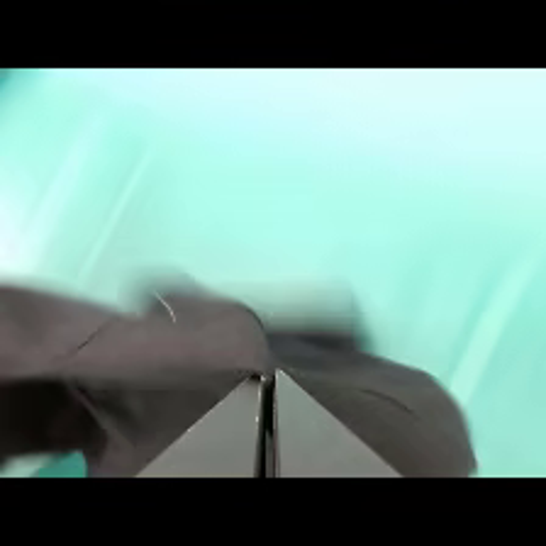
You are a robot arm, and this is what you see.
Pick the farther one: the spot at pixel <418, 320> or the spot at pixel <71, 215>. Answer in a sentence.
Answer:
Seen from the camera, of the spot at pixel <418, 320> and the spot at pixel <71, 215> the further one is the spot at pixel <71, 215>.
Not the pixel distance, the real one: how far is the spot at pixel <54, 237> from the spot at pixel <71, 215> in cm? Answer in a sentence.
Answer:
The spot at pixel <71, 215> lies at a distance from the spot at pixel <54, 237> of about 3.1 cm.
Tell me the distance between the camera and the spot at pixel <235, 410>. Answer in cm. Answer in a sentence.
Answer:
The range from the camera to the spot at pixel <235, 410> is 13.6 cm.
